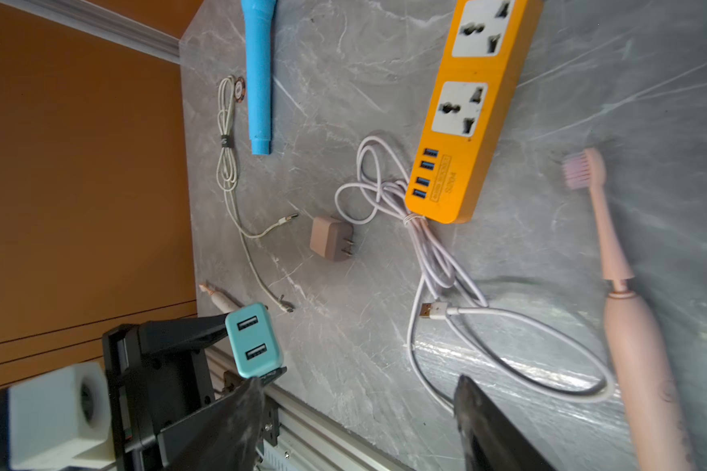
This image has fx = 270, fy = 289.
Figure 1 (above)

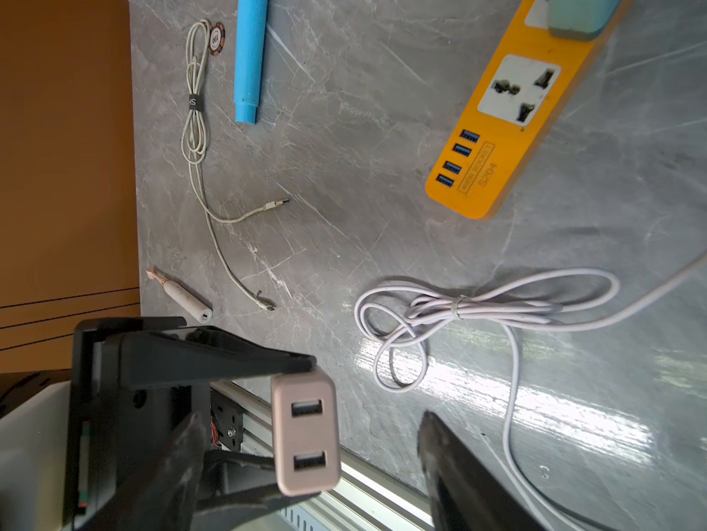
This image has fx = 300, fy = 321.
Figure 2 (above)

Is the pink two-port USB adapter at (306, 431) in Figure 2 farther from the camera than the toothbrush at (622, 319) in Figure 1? no
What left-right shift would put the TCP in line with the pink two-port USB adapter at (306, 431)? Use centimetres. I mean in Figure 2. left 0.3cm
